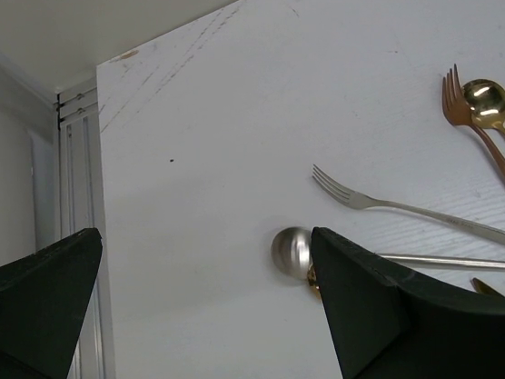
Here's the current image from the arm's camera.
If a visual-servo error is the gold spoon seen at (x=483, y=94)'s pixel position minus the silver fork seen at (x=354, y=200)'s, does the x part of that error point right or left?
right
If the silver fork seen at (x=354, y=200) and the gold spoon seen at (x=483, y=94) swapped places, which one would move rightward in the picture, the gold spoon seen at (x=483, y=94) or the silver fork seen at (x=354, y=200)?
the silver fork
